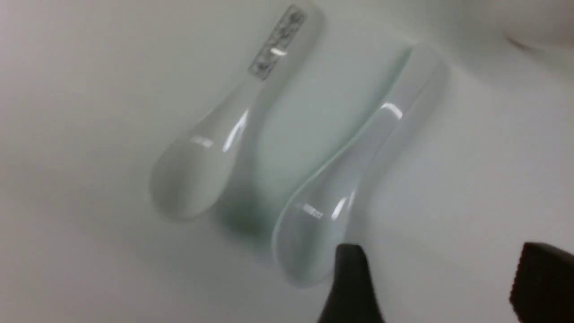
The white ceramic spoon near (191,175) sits 230 millimeters from the camera.
